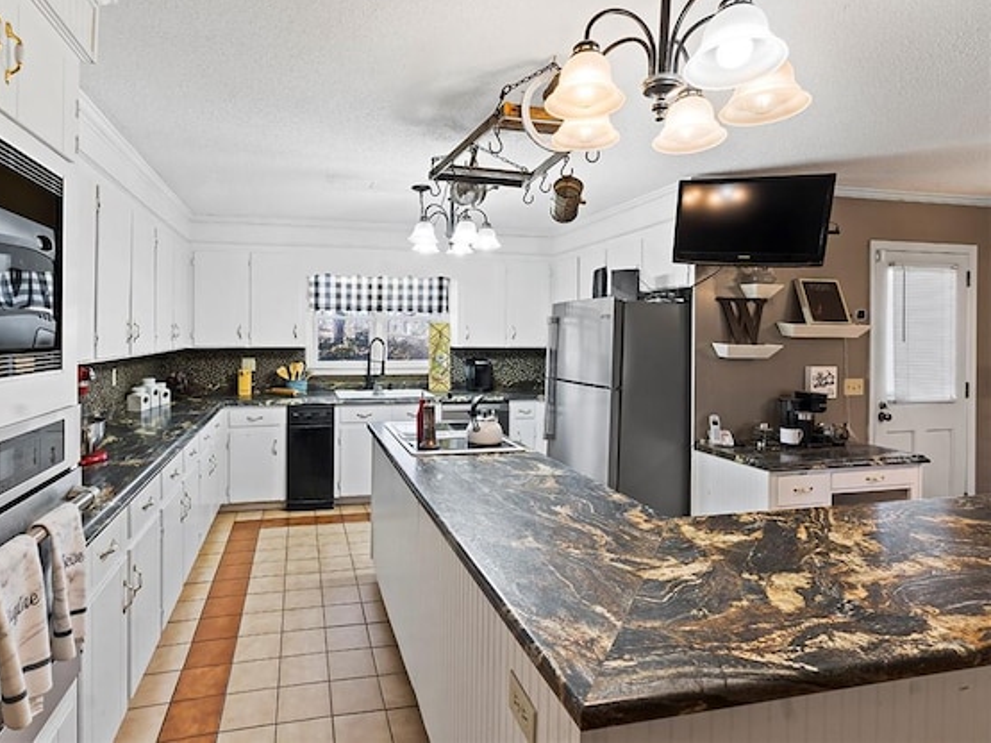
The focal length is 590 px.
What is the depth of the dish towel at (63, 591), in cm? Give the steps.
Endpoints: (55, 507), (77, 655)
True size ≈ 34.0 cm
Apparent size = √((77 - 55)² + (655 - 507)²) = 150 px
Depth = focal length · true size / apparent size = 590 · 34.0 / 150 = 133.7 cm
